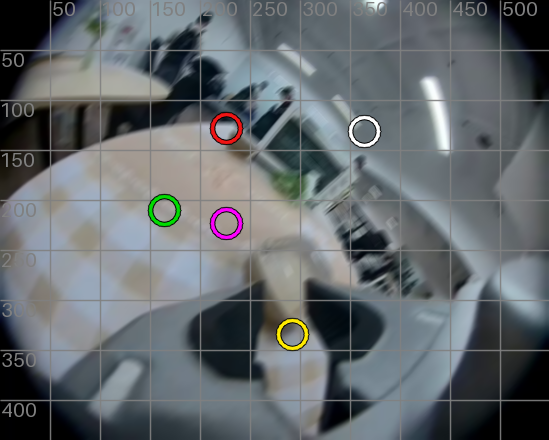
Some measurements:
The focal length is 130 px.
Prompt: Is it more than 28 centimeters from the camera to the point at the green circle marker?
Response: no

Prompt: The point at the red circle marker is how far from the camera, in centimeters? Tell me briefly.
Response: Its depth is about 51.5 centimeters.

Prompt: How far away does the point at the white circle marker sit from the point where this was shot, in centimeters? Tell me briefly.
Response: I'd estimate 414.2 centimeters.

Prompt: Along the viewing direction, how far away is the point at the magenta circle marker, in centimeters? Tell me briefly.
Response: Looks like 19.6 centimeters.

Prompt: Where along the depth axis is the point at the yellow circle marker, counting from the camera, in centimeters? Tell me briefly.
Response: About 14.3 centimeters.

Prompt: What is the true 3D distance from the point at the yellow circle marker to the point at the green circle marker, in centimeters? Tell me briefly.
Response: approx 23.5 centimeters

